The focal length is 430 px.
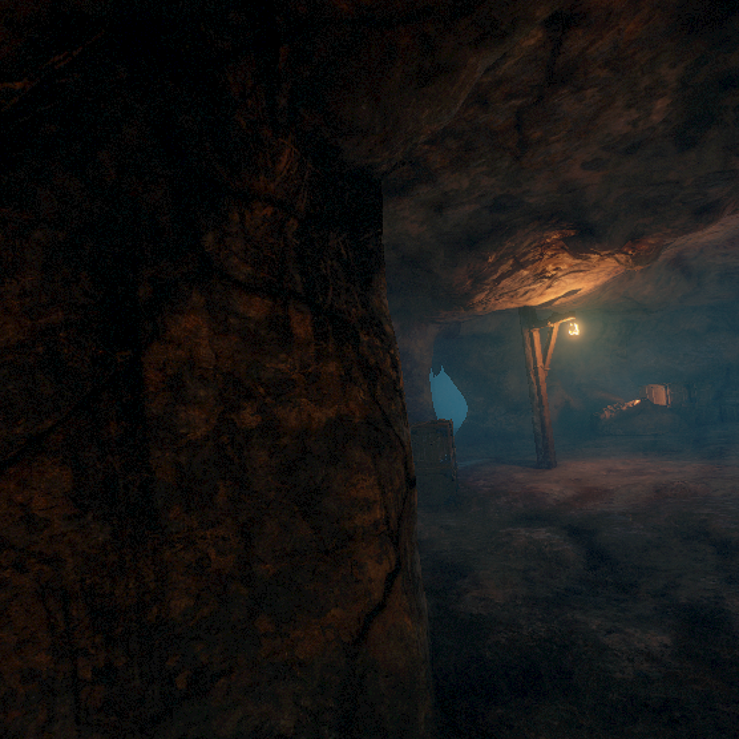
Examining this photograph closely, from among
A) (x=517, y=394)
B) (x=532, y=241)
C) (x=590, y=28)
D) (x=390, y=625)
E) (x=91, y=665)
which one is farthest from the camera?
(x=517, y=394)

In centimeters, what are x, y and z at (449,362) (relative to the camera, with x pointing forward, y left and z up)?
(2074, -390, 34)

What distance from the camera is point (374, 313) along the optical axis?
390 centimetres

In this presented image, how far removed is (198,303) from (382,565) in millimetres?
2275

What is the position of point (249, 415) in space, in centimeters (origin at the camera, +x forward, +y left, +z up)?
(294, 84, -32)

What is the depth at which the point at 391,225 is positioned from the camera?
6.70 metres

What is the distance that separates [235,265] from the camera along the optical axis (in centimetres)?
288

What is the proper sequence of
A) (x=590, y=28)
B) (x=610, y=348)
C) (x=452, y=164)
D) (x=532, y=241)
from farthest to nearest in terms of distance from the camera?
(x=610, y=348), (x=532, y=241), (x=452, y=164), (x=590, y=28)

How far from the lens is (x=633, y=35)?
3.63 metres

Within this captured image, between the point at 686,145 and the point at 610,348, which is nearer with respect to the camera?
the point at 686,145

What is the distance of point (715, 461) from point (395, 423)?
11136 mm

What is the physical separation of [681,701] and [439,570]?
10.1 feet

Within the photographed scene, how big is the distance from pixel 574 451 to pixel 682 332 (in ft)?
35.8

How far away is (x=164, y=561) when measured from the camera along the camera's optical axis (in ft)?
8.79

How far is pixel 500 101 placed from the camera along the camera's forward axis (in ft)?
13.7

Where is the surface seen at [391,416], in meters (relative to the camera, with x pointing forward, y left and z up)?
(3.58, -0.18, -0.40)

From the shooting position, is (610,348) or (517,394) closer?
(517,394)

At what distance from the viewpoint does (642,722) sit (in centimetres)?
292

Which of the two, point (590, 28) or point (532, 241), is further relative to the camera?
point (532, 241)

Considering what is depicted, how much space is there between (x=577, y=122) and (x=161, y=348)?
4.89 metres

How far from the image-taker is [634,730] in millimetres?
2860

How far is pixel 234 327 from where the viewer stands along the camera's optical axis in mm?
2893

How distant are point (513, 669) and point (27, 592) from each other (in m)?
3.63
